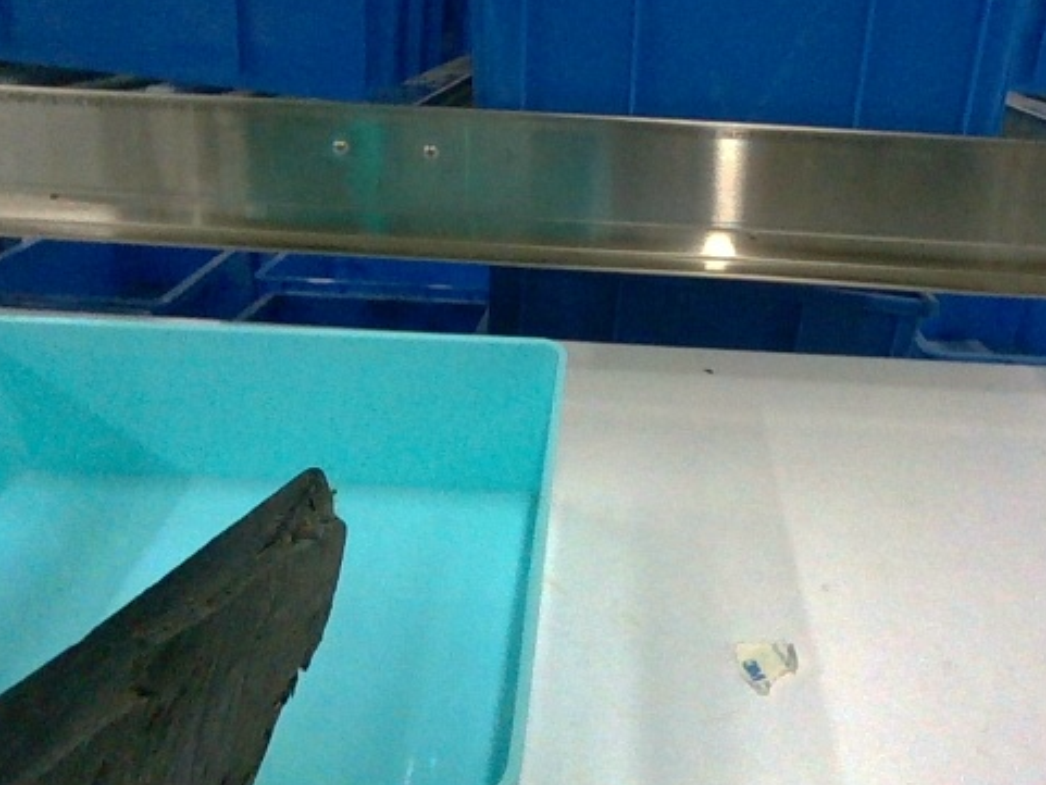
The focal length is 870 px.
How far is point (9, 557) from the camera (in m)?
0.431
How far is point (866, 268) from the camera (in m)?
0.573
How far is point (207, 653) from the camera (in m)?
0.073
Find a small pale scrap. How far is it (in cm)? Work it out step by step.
Position in the image: (764, 662)
Edges: (740, 668), (797, 668)
Span in pixels = 797 − 740 = 57 px
Physical span ≈ 2.6 cm
Distance from the camera = focal length × physical span ÷ span in pixels = 870 × 2.6 ÷ 57 = 39.7 cm
